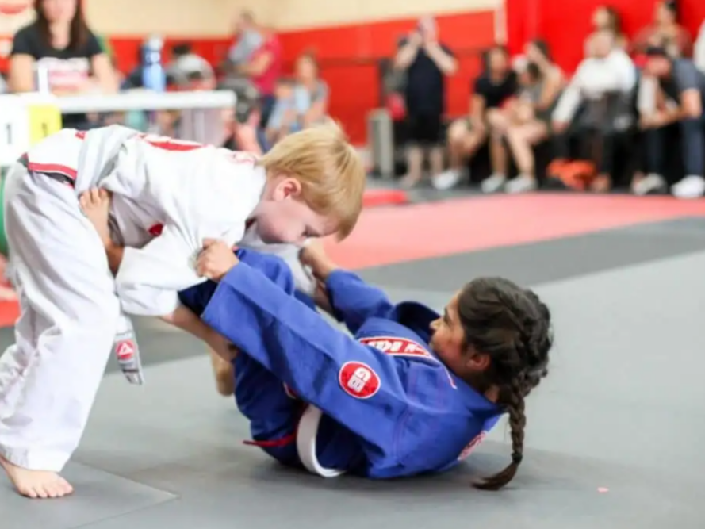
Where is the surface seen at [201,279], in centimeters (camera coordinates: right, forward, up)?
(-30, 212, -3)

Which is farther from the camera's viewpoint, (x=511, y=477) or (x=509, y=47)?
(x=509, y=47)

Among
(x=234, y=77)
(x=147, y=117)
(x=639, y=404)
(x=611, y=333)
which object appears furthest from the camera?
(x=234, y=77)

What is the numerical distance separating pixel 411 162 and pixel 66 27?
6811mm

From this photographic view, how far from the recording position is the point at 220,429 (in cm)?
256

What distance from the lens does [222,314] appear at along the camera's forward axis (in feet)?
6.83

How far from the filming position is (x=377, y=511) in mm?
1968

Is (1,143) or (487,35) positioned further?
(487,35)

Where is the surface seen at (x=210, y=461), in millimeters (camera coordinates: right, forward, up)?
(-311, 2311, -431)

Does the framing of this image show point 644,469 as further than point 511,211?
No

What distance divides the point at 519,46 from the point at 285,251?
10274 millimetres

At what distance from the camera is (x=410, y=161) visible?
1165cm

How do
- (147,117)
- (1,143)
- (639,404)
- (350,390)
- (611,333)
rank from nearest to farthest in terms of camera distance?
1. (350,390)
2. (639,404)
3. (611,333)
4. (1,143)
5. (147,117)

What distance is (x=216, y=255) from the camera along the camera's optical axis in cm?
210

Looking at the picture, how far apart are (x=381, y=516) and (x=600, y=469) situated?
0.52m

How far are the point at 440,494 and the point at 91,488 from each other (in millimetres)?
704

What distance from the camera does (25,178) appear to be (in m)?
2.22

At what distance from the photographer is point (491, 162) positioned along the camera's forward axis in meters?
11.3

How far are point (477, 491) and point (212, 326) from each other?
618 mm

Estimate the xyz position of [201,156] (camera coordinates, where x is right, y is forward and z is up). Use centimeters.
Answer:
(-32, 221, 23)

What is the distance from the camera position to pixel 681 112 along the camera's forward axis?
354 inches

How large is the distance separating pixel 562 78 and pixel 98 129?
8.84 meters

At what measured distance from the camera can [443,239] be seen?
644 cm
